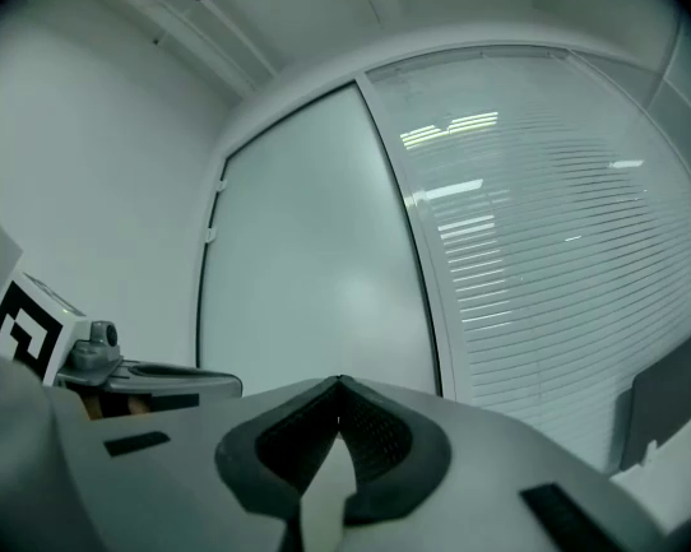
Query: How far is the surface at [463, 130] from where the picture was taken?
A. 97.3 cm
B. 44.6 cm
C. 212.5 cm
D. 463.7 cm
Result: B
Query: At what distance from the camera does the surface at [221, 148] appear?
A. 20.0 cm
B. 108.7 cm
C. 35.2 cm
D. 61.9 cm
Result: B
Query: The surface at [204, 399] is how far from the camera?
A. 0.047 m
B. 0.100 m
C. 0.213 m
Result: B
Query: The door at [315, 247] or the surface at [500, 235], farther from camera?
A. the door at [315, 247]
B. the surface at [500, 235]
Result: A
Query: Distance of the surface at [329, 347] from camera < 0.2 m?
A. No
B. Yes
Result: A
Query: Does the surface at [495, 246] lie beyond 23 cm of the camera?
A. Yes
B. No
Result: A
